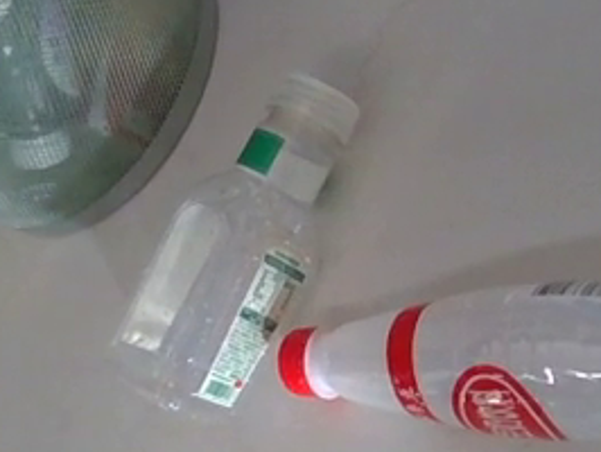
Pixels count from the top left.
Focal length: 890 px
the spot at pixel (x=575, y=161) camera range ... 0.38m
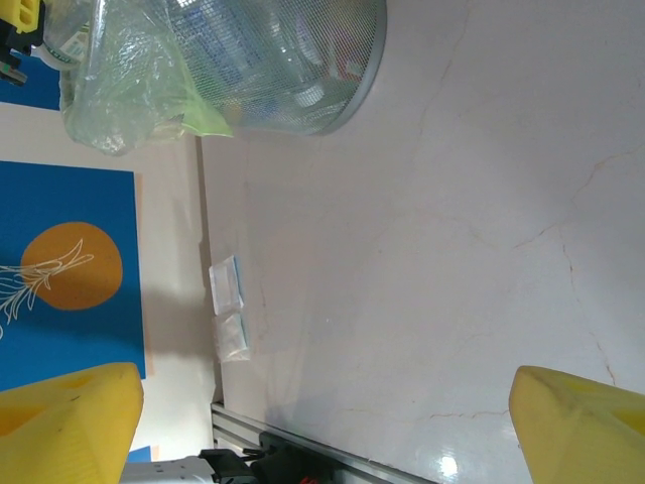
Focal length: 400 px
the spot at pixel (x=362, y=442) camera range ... 0.47m
